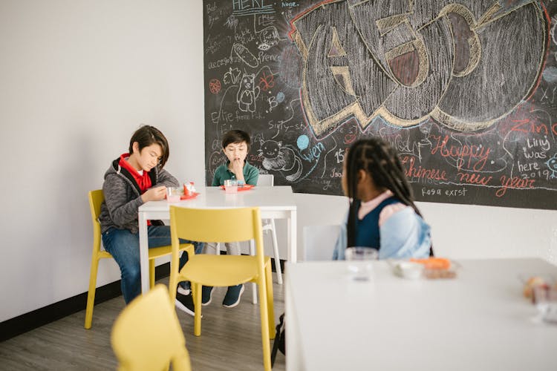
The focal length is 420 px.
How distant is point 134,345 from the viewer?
834 millimetres

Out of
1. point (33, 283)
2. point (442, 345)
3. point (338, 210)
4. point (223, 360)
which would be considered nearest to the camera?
point (442, 345)

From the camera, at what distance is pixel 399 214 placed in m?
1.47

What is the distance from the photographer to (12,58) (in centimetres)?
239

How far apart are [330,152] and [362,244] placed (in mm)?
1821

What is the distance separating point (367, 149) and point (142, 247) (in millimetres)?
1349

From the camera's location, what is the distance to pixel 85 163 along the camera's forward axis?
286 cm

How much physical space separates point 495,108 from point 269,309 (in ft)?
6.30

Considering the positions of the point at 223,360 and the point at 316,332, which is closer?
the point at 316,332

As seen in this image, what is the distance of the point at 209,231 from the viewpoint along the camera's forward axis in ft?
6.26

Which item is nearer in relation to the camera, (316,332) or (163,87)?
(316,332)

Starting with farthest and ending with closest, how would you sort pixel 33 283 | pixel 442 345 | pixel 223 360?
pixel 33 283 → pixel 223 360 → pixel 442 345

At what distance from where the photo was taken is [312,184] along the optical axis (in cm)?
348

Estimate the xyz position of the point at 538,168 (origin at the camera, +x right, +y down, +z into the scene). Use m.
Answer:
(1.63, -0.10, 2.62)

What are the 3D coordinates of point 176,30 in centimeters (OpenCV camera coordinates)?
(-89, -136, 365)

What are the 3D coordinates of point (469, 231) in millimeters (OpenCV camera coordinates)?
(1332, 318, 2914)

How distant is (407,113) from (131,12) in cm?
220

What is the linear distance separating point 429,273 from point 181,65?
309 centimetres

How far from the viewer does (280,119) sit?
11.7 ft

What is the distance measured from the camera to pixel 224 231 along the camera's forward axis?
190 centimetres

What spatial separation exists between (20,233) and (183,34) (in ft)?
7.11

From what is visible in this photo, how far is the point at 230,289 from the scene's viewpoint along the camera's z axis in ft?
9.37

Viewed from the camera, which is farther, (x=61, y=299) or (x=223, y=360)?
(x=61, y=299)
